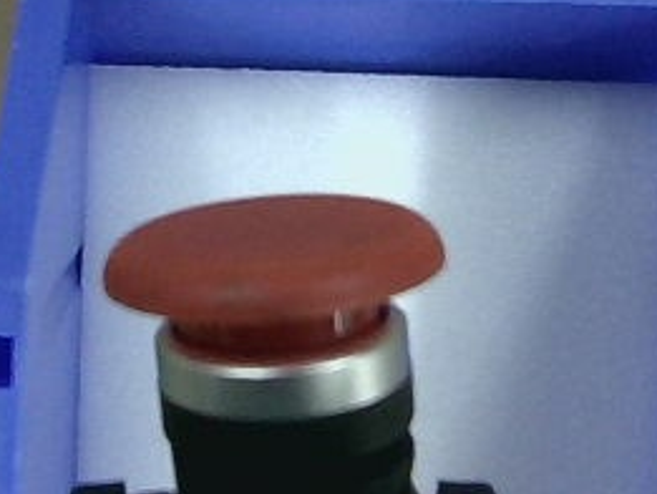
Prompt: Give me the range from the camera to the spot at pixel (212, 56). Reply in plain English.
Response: Estimated at 12.9 in.

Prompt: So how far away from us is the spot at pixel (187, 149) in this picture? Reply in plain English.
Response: I'd say 13.0 in.

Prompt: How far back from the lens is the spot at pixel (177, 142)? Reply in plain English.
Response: Around 13.0 in.

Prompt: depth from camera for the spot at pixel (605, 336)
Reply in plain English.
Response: Around 13.9 in.

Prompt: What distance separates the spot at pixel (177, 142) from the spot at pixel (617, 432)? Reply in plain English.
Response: The distance is about 6.0 in.

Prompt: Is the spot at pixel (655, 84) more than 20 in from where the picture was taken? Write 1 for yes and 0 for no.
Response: 0

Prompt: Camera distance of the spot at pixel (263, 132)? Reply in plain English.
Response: 13.1 in or so.

